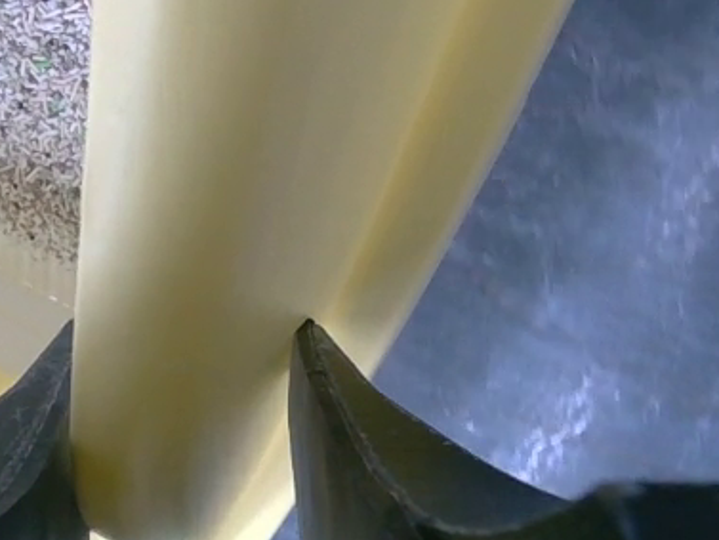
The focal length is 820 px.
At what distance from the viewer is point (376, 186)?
0.120 m

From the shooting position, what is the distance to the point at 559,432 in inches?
10.20

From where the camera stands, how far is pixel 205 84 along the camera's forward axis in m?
0.081

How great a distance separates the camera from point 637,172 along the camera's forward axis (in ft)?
0.667

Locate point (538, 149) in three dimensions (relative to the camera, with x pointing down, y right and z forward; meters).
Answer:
(-0.029, 0.042, 0.210)

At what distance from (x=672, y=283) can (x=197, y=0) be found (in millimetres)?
169

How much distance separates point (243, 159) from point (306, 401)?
0.115ft

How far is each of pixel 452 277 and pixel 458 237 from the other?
0.014m

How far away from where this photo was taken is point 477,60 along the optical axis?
0.411 ft

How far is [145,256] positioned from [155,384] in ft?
0.066

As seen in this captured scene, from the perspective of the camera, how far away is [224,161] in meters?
0.087

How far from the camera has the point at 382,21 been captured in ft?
0.303

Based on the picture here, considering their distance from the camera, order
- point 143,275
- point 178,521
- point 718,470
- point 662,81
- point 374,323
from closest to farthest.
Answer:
point 143,275 < point 178,521 < point 374,323 < point 662,81 < point 718,470

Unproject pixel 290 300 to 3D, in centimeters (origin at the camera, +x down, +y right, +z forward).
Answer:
(0.4, -1.0, 11.4)

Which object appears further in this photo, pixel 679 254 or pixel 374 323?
pixel 679 254

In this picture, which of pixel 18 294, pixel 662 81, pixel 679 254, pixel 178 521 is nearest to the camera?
pixel 178 521

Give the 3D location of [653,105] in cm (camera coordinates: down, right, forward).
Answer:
(-3.6, 6.3, 19.3)

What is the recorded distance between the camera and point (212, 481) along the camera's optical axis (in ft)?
0.397

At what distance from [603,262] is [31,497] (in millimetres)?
175

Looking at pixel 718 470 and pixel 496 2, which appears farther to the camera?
pixel 718 470

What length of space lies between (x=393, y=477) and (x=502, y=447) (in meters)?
0.197

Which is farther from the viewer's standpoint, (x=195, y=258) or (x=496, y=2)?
(x=496, y=2)

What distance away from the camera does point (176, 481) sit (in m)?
0.115
